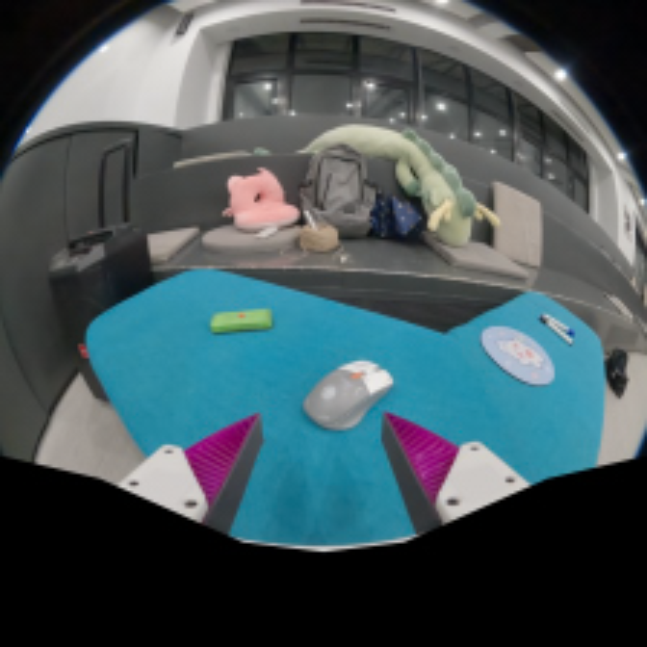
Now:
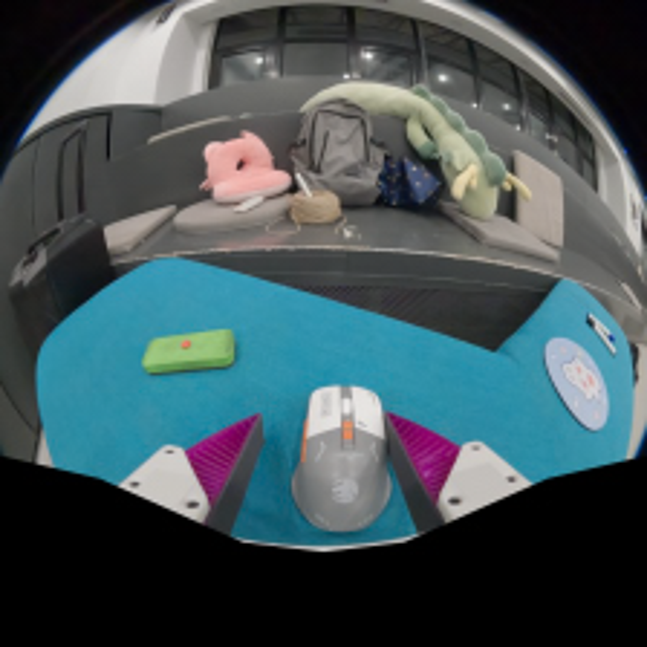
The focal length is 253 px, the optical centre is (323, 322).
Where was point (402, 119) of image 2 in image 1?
[393, 162]
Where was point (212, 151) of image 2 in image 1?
[234, 184]
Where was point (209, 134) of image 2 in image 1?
[230, 167]
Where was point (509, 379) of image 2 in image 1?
[448, 345]
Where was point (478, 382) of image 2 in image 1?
[422, 344]
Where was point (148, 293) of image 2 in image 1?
[197, 290]
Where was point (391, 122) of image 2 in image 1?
[383, 164]
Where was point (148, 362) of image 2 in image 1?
[215, 324]
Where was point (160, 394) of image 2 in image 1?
[223, 343]
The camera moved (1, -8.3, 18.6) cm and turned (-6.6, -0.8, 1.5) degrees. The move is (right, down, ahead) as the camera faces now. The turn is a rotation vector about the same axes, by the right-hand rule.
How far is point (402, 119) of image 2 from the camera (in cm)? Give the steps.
Match in image 1: (393, 162)
Lens distortion: too large to triangulate
Depth by eye: about 74.3 cm
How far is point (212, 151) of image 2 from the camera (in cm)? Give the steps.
Match in image 1: (234, 184)
Lens distortion: too large to triangulate
Depth by eye: about 69.2 cm
